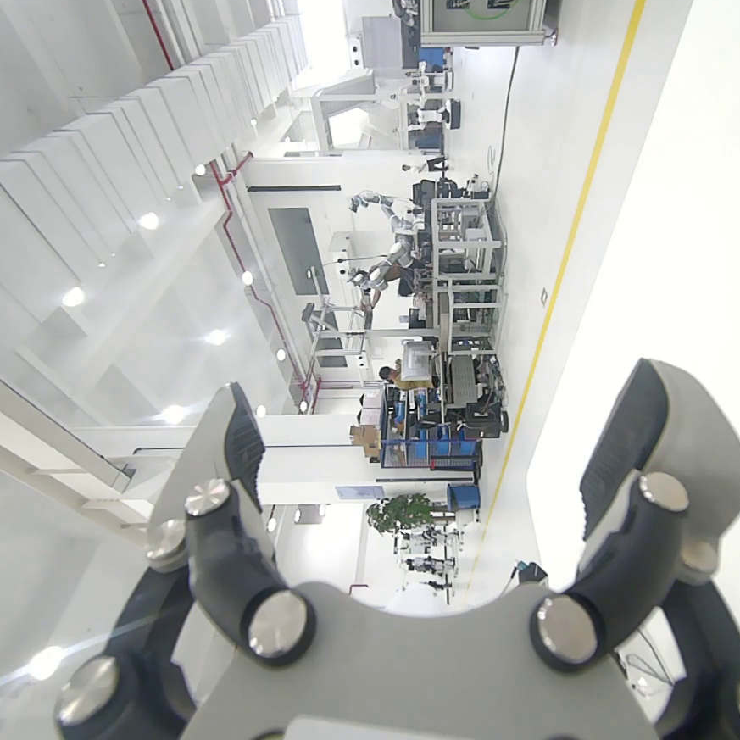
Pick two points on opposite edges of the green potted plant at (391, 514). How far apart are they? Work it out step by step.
True size ≈ 107.2 cm
Opposite edges: (369, 520), (431, 505)
Size in the image = sqrt((431 - 369)^2 + (520 - 505)^2) = 64 px
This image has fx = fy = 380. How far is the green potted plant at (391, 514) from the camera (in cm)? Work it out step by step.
Depth = focal length * true size / size in the image = 380 * 107.2 / 64 = 636.5 cm
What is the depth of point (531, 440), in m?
3.41
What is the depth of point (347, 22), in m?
5.91
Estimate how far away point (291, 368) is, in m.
7.45
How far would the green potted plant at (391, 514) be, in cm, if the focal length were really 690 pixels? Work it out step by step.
Depth = focal length * true size / size in the image = 690 * 107.2 / 64 = 1155.8 cm
